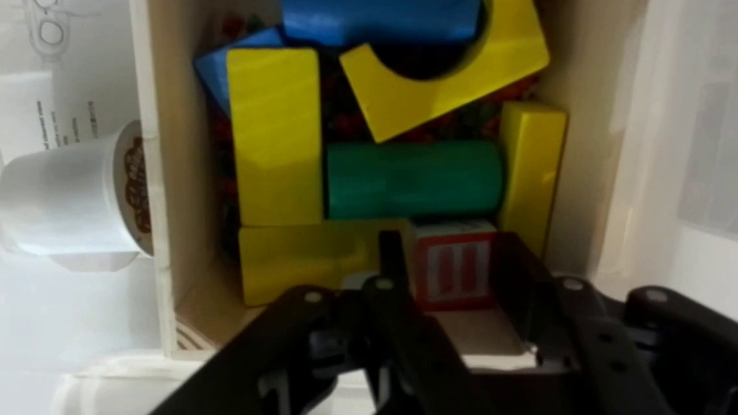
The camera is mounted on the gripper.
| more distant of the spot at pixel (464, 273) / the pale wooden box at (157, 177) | the spot at pixel (464, 273) |
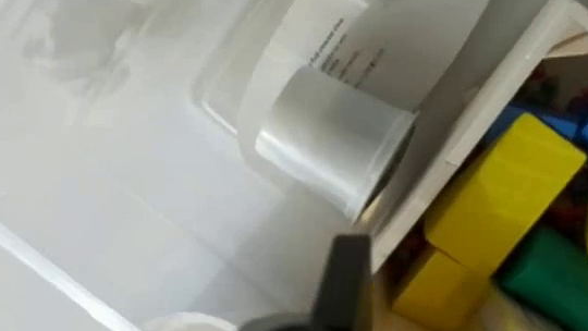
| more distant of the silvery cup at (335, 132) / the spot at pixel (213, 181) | the spot at pixel (213, 181) |
